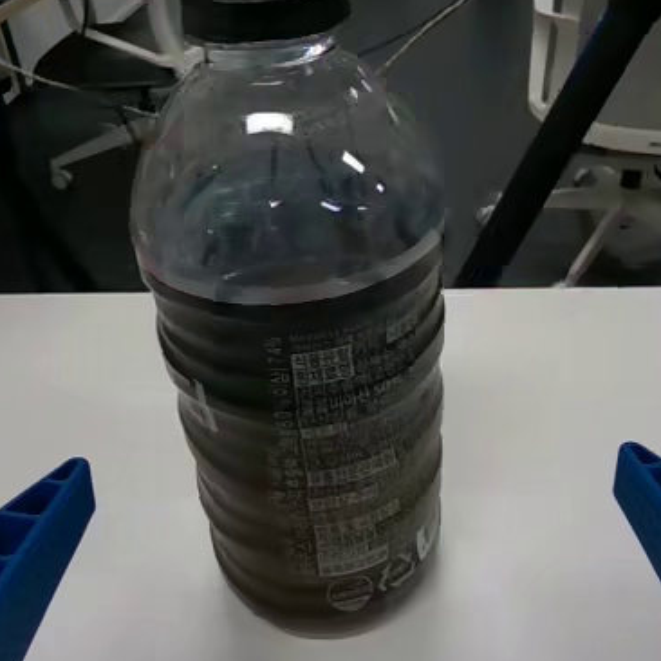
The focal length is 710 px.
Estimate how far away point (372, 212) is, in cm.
13.1
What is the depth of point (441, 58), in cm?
331.2
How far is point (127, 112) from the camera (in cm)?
238.8
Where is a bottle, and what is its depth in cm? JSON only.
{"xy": [289, 242], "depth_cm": 12.7}
